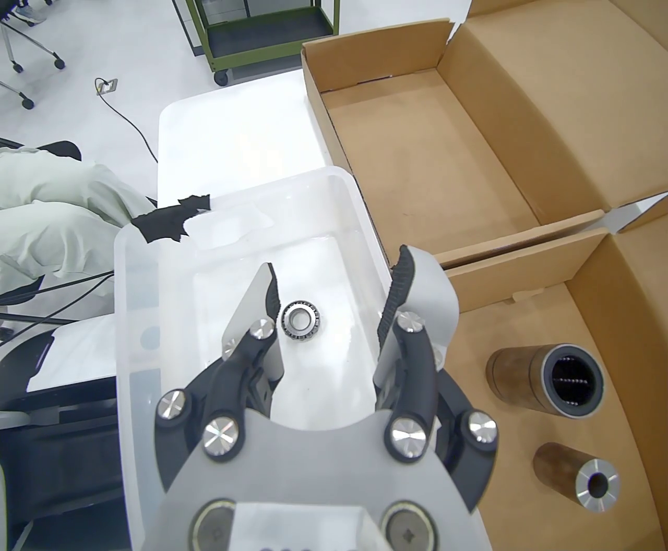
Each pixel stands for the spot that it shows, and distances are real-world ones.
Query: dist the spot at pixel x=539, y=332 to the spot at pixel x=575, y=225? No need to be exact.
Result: I get 10 cm.
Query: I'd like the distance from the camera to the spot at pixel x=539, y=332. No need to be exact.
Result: That's 23 cm.
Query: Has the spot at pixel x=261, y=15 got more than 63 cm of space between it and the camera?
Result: Yes.
